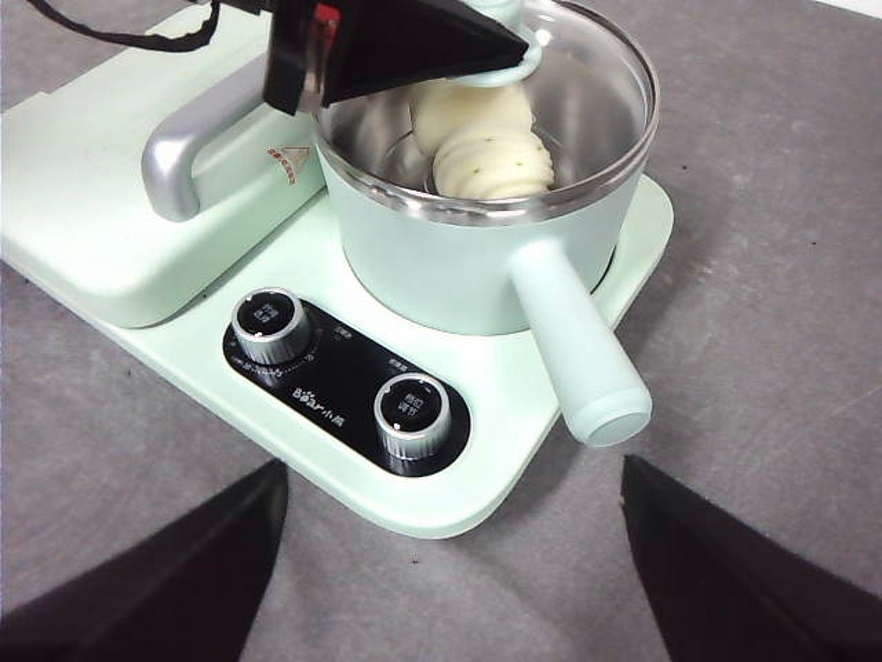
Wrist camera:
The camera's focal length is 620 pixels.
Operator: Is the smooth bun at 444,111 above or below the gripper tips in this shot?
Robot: above
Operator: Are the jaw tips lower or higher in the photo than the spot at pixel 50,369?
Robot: lower
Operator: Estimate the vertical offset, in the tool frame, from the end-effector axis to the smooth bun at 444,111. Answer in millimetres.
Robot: 61 mm up
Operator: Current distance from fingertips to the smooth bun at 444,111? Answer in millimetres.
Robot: 232 mm
